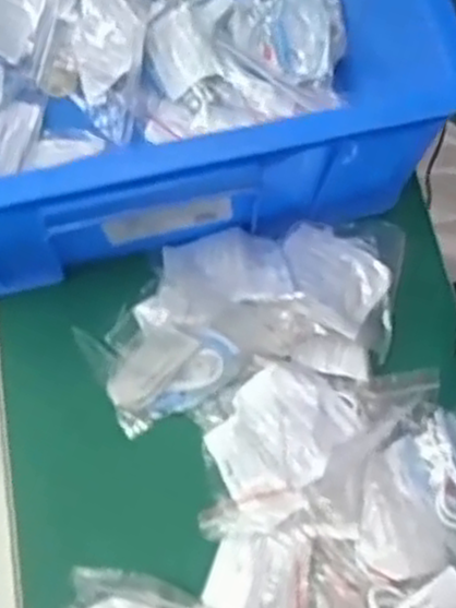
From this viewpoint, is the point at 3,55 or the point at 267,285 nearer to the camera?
the point at 267,285

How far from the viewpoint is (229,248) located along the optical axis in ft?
1.698

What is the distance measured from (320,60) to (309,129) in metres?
0.165

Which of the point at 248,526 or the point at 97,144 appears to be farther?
the point at 97,144

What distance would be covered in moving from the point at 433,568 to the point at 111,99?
357mm

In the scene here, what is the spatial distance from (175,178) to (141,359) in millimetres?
126

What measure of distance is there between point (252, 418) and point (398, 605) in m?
0.124

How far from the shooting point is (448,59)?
1.357 feet

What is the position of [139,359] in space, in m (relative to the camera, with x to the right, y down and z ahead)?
(-0.053, 0.031, 0.486)

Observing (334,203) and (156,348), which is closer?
(156,348)

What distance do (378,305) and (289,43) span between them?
18.9cm

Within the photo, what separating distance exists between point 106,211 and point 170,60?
184 mm

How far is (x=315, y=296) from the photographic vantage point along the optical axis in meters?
0.511

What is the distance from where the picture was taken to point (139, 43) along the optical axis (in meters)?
0.563

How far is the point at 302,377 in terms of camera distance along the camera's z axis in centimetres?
50.8

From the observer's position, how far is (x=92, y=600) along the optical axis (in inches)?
19.17

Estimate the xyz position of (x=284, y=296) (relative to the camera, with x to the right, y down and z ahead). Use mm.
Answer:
(33, -6, 492)

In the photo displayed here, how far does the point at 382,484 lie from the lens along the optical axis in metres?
0.500

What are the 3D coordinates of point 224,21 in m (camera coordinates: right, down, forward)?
(-0.002, -0.202, 0.568)

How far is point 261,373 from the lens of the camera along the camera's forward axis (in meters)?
0.509

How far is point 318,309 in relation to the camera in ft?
1.661
